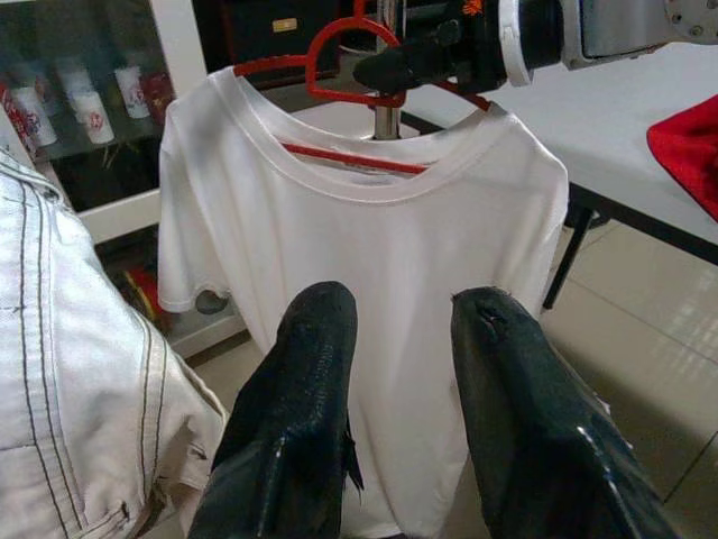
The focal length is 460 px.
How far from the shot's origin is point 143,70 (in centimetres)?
79.2

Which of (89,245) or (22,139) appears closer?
(89,245)

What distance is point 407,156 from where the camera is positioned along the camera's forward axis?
0.34 m

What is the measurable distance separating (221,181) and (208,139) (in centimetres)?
3.7

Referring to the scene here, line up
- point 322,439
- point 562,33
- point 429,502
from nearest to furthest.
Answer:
point 322,439, point 562,33, point 429,502

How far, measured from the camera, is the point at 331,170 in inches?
14.56

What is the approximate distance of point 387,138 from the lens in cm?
34.5

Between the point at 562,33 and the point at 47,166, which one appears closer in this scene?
the point at 562,33

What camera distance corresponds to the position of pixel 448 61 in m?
0.25

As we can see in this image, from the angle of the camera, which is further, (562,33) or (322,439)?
(562,33)

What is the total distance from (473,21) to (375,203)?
0.516ft

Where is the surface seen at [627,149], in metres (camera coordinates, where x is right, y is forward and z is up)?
(0.273, 0.458, 0.125)

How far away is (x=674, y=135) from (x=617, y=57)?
12.24 inches

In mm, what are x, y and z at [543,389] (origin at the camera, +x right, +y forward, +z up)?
(25, 63, -17)

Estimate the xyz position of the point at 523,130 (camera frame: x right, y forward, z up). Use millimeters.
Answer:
(113, 315, 99)

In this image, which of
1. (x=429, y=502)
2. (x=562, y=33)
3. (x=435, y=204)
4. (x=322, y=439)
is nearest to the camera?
(x=322, y=439)

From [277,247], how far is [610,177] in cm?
31.3

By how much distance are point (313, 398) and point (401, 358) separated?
38.9 centimetres

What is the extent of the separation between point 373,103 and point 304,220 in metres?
0.13

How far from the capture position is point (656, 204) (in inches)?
15.07

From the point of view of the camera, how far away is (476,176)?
0.34m

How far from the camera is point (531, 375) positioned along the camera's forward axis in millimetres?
65

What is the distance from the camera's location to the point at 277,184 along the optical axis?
1.251 ft
